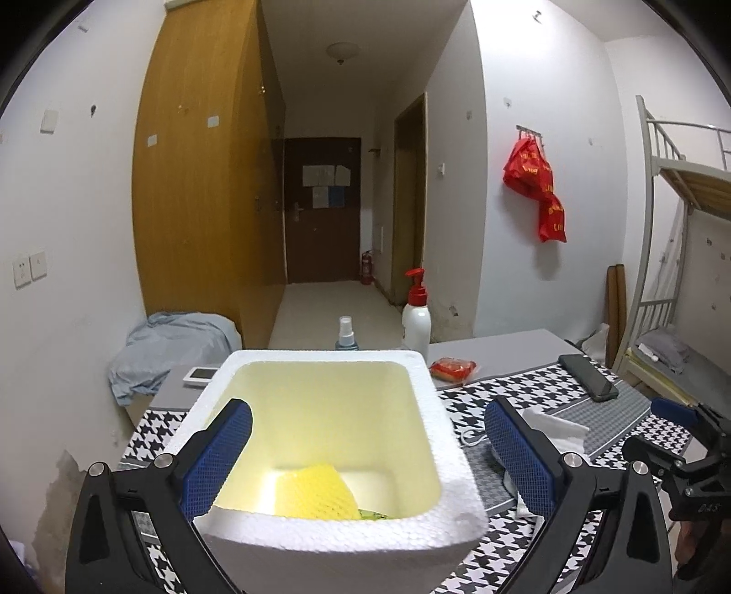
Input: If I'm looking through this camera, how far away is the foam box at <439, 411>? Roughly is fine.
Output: 17 centimeters.
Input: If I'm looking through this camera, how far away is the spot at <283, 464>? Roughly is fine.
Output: 27 centimeters.
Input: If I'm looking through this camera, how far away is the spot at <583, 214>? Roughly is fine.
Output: 140 centimeters.
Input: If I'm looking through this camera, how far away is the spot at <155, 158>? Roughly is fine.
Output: 94 centimeters.
